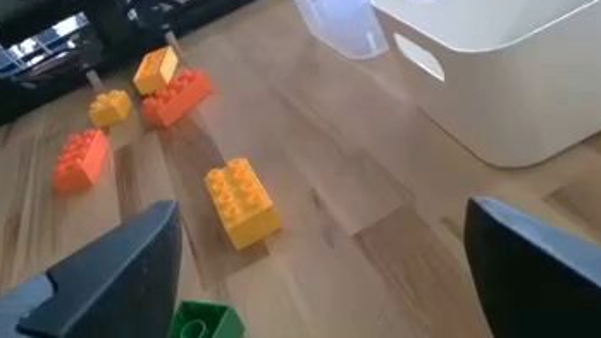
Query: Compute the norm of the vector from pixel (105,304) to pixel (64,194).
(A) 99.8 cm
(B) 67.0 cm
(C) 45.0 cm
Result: C
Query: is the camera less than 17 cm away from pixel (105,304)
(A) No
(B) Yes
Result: B
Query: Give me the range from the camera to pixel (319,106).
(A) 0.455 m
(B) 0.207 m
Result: A
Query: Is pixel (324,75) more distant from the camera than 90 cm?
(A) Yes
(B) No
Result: B
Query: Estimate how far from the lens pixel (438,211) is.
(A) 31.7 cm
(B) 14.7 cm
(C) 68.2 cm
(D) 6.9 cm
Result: A
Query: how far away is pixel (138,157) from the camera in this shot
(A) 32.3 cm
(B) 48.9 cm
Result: B
